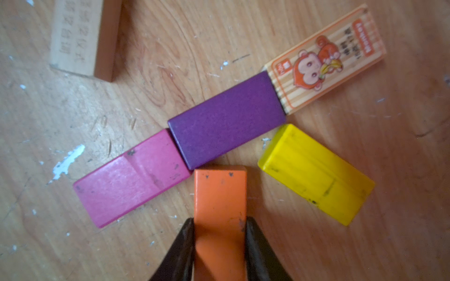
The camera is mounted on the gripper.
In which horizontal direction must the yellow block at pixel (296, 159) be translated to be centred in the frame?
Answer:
Left.
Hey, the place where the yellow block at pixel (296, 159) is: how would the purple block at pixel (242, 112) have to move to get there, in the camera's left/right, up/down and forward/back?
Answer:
Right: 3.1 cm, down: 2.4 cm, forward: 0.3 cm.
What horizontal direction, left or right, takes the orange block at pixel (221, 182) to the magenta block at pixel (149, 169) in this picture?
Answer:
Left.
